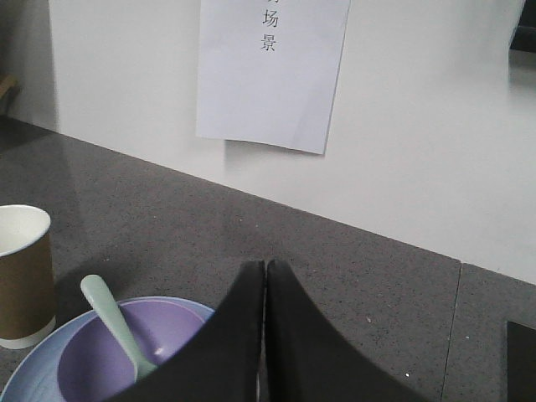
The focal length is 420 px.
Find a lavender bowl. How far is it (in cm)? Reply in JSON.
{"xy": [95, 370], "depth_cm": 38.8}
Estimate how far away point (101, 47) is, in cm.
77.8
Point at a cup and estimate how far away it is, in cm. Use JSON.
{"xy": [27, 276], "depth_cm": 38.8}
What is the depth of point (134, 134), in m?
0.826
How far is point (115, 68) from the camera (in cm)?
78.3
